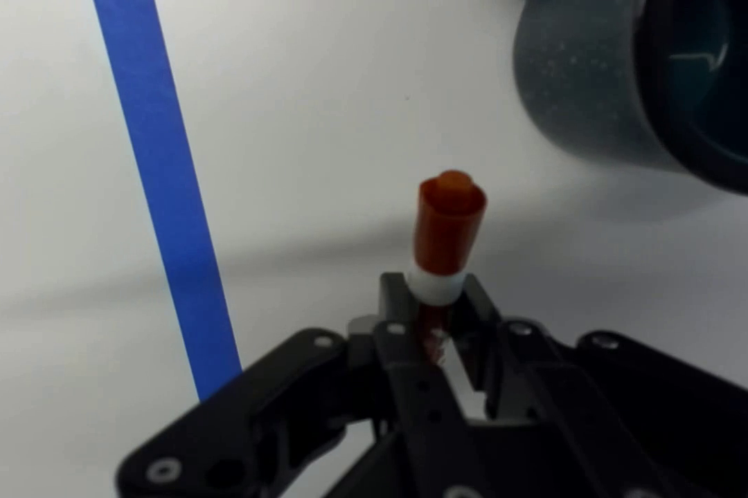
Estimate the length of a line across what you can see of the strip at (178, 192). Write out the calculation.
Real size ~ 2.3 cm
Opposite edges: (146, 200), (199, 187)
Size in the image = sqrt((199 - 146)**2 + (200 - 187)**2) = 55 px
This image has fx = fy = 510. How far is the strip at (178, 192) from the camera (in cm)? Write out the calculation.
Depth = focal length * real size / size in the image = 510 * 2.3 / 55 = 21.3 cm
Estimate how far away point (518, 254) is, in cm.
23.9
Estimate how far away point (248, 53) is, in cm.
20.7
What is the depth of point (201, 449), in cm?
8.7
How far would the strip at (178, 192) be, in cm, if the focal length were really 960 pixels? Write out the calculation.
Depth = focal length * real size / size in the image = 960 * 2.3 / 55 = 40.1 cm
